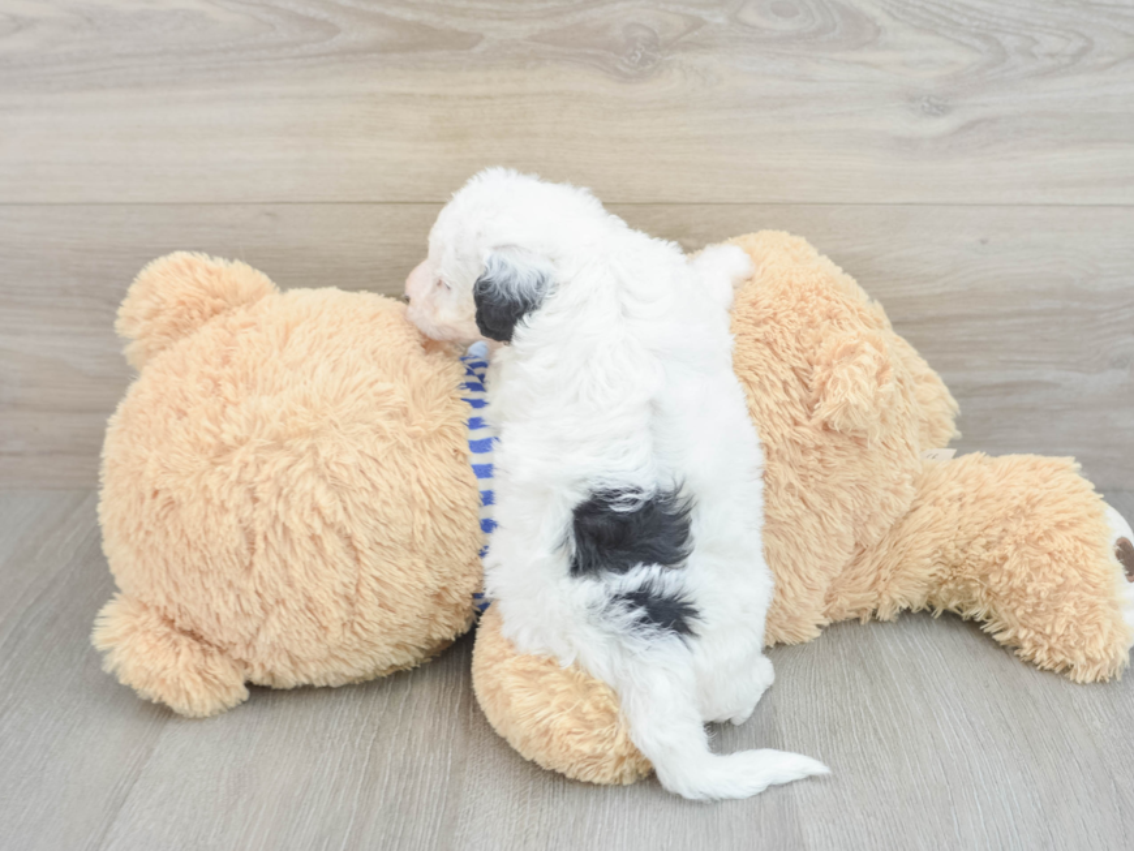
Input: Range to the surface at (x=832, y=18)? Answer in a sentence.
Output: Measured from the camera, the surface at (x=832, y=18) is 26 inches away.
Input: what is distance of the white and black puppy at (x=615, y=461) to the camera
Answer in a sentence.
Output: The range from the camera to the white and black puppy at (x=615, y=461) is 20 inches.
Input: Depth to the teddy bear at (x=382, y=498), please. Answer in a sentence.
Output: The teddy bear at (x=382, y=498) sits 22 inches from the camera.
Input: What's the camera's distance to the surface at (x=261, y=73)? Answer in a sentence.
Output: The picture puts the surface at (x=261, y=73) at a depth of 26 inches.
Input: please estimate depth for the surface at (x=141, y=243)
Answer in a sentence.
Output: The picture puts the surface at (x=141, y=243) at a depth of 28 inches.
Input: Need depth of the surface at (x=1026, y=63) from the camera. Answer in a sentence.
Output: Judging by eye, the surface at (x=1026, y=63) is 27 inches from the camera.
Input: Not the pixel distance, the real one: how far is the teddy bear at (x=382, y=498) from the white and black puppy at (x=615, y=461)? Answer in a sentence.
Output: The straight-line distance between the teddy bear at (x=382, y=498) and the white and black puppy at (x=615, y=461) is 5 inches.
